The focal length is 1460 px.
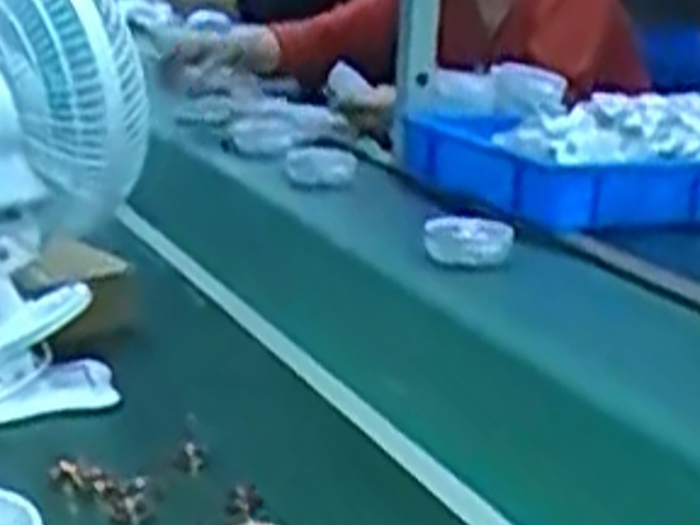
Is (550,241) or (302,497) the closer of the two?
(302,497)

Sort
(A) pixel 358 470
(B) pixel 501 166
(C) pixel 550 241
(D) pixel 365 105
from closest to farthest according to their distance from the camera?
(A) pixel 358 470 < (C) pixel 550 241 < (B) pixel 501 166 < (D) pixel 365 105

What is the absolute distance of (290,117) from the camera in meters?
2.325

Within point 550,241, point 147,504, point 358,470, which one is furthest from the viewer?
point 550,241

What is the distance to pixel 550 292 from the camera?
160.7cm

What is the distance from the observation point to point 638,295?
156.5 centimetres

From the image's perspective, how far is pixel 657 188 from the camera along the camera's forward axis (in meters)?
1.628

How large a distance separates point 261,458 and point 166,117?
147.2cm

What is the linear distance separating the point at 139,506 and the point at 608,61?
148.4cm

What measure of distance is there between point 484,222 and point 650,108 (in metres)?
0.378

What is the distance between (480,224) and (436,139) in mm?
254

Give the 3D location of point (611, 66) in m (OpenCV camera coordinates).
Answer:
(0.395, -0.296, 2.215)

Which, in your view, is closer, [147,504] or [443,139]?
[147,504]

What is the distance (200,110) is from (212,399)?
1522 mm

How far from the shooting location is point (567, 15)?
207.4 cm

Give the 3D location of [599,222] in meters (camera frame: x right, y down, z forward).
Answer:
(0.271, -0.044, 1.589)

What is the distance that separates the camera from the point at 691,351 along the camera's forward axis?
1592mm

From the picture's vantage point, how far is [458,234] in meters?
1.523

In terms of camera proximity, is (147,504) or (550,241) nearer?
(147,504)

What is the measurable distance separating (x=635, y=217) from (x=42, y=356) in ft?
2.600

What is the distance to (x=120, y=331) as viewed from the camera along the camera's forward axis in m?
1.241

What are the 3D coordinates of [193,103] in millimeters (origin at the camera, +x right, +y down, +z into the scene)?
(-273, -277, 2550)

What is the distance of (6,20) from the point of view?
1074 millimetres
